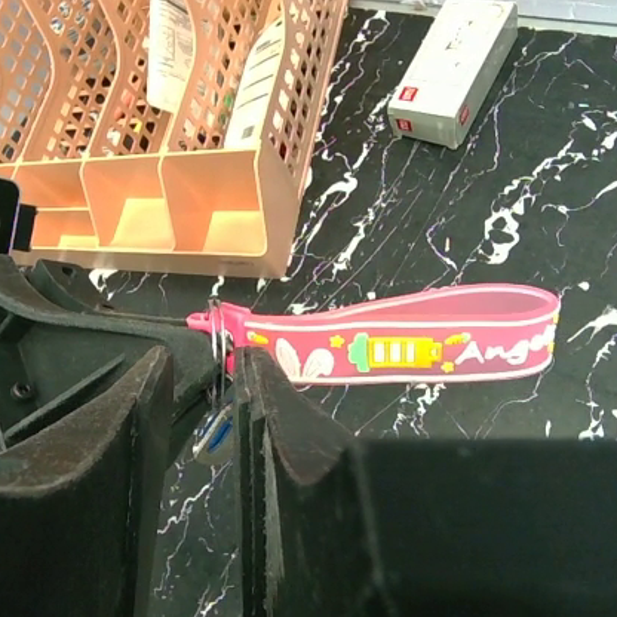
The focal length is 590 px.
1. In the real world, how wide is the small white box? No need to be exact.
6 cm
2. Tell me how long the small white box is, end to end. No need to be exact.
12 cm
